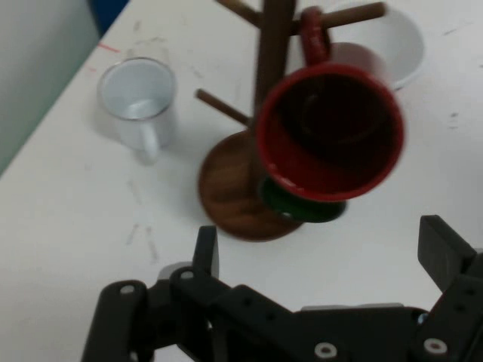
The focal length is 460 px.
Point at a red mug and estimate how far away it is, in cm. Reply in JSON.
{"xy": [330, 126], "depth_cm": 39.9}
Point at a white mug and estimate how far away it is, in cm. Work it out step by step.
Location: (136, 90)
Endpoints: (136, 58), (136, 149)
Span in the image = 149 - 58 = 91 px
True span ≈ 10.7 cm
Depth = focal length · true span / span in the image = 460 · 10.7 / 91 = 54.1 cm
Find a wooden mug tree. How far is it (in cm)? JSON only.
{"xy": [232, 173], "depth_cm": 54.7}
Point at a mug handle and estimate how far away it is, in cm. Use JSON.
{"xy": [314, 35], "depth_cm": 29.5}
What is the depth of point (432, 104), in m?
0.618
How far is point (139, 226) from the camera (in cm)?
52.6
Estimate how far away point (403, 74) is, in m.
0.566
